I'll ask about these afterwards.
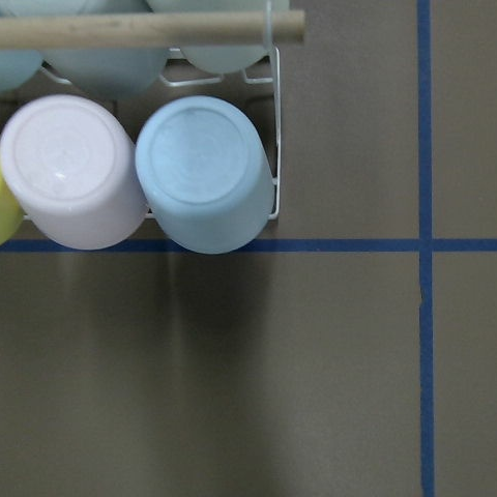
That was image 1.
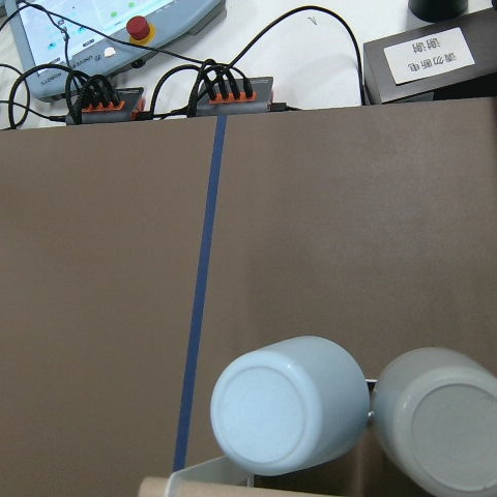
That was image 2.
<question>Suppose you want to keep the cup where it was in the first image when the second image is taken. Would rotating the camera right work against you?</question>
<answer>No.</answer>
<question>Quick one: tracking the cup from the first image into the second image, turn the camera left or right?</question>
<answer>Right.</answer>
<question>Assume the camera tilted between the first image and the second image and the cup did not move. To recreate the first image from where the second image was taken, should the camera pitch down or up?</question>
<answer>Down.</answer>
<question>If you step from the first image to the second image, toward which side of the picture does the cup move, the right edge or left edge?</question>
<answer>Right edge.</answer>
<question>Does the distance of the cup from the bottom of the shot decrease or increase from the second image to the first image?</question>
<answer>Increase.</answer>
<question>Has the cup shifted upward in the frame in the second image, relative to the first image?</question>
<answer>No.</answer>
